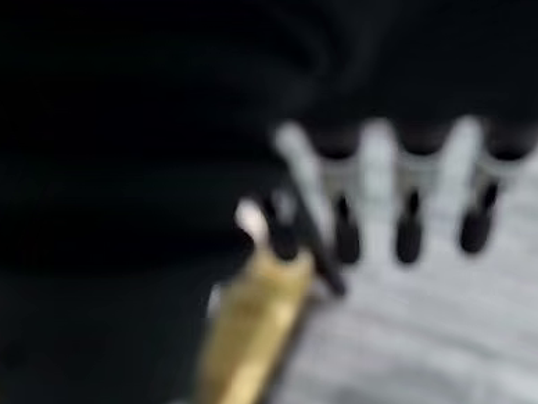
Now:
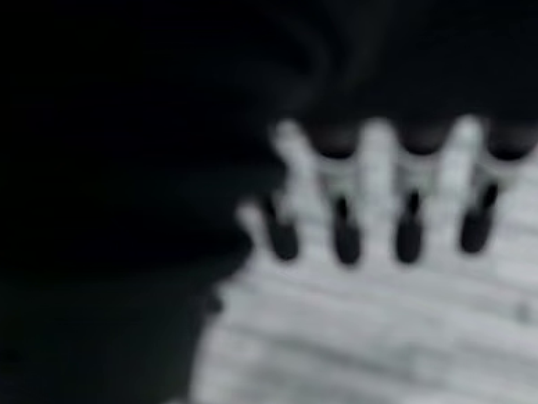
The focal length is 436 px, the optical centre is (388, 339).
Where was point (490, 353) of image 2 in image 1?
out of view
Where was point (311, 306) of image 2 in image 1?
[434, 293]
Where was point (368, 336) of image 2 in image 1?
[491, 325]
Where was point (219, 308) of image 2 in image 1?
[348, 294]
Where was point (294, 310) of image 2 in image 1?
[418, 297]
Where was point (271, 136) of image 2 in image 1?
on the gripper
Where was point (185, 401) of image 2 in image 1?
on the gripper
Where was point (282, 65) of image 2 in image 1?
on the gripper
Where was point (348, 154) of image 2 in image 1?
on the gripper
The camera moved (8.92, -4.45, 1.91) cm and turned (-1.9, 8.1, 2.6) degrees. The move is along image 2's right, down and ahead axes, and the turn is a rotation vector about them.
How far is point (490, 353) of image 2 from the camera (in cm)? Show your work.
Same point in image 1: out of view, so can't triangulate
Depth by eye ≈ 63.9 cm
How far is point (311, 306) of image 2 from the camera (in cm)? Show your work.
Same point in image 1: (434, 293)
Lens distortion: small
Corrected for the turn = (434, 293) rotated by (1.9, -8.1, -2.6) degrees = (370, 278)
Disparity in x = 370 − 311 = 59 px
Pixels from centre = 370 − 388 = -18 px
Depth = (focal length × move right − pixels from centre × move ahead) ÷ disparity = (436 × 8.92 − (-18) × 1.91) ÷ 59 = (3889.12 − (-34.38)) ÷ 59 = 3923.5 ÷ 59 = 66.5 cm
